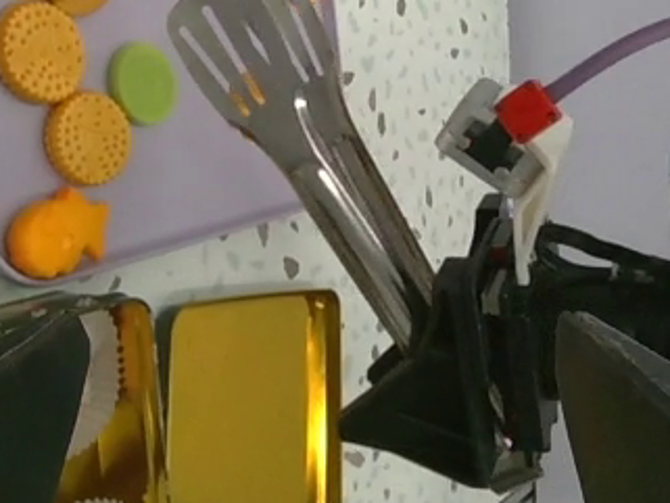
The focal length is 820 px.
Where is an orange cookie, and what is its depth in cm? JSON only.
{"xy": [36, 38], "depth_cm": 38.1}
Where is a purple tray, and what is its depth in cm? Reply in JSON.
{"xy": [197, 182], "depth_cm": 48.6}
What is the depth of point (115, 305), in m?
0.37
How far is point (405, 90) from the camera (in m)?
0.72
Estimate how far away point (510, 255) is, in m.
0.32
